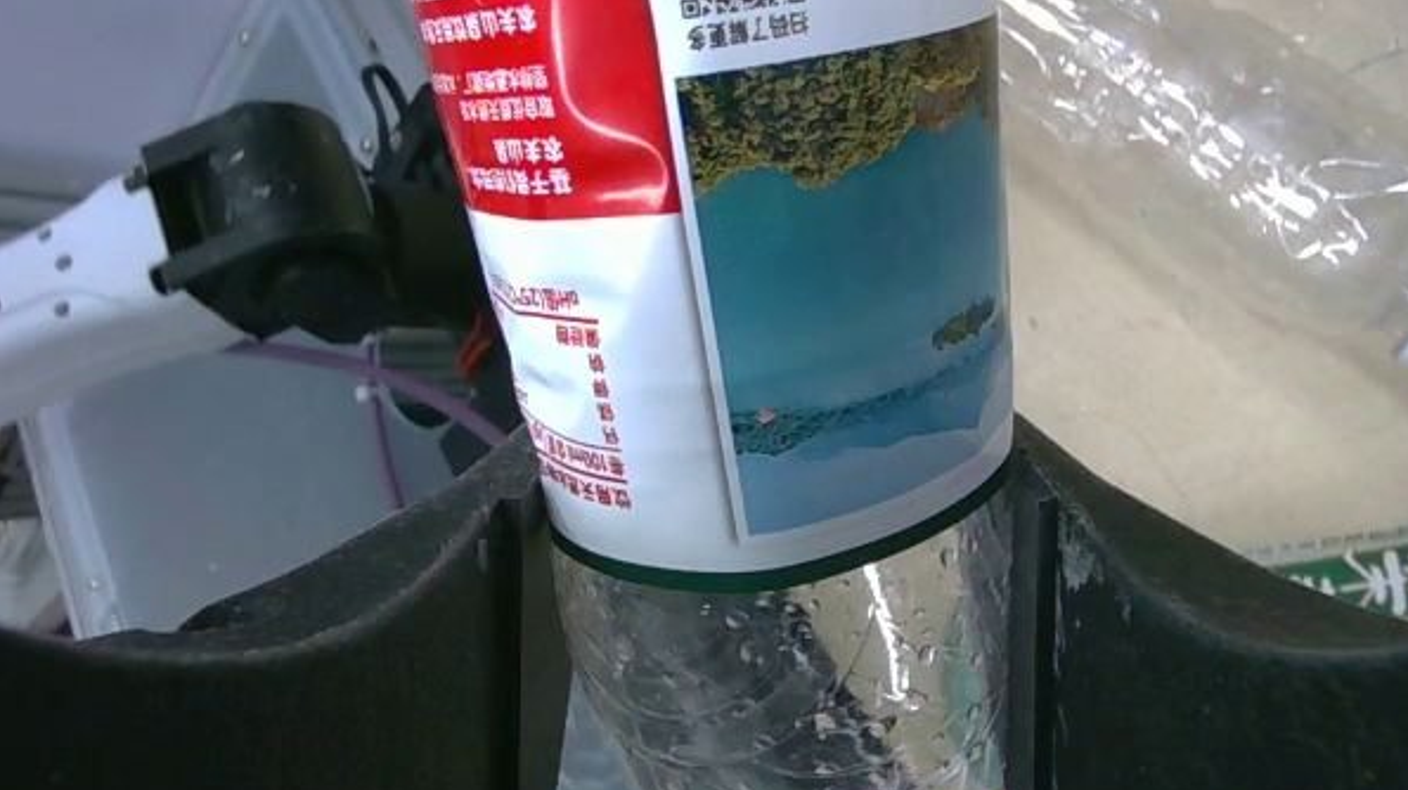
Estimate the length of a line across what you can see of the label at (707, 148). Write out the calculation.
Physical size ≈ 5.0 cm
Opposite edges: (456, 159), (995, 137)
Apparent size = sqrt((995 - 456)^2 + (159 - 137)^2) = 539 px
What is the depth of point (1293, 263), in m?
0.266
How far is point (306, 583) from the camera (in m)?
0.082
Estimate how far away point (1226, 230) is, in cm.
29.7
